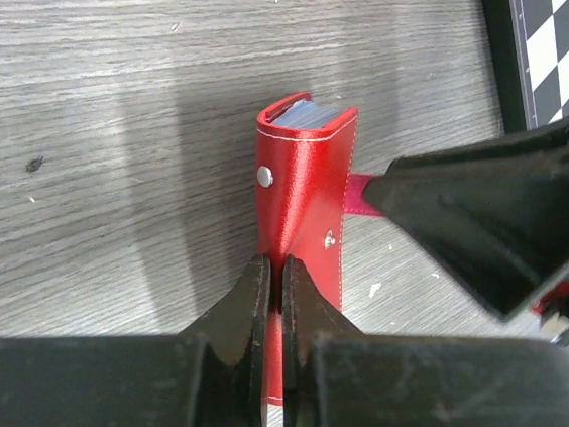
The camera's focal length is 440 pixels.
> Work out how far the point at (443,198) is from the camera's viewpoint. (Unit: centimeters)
17.8
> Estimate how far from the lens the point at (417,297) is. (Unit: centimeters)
30.0
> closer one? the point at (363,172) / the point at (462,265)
point at (462,265)
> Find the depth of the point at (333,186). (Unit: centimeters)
15.6
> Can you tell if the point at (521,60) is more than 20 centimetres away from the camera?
Yes
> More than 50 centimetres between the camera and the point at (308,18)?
No
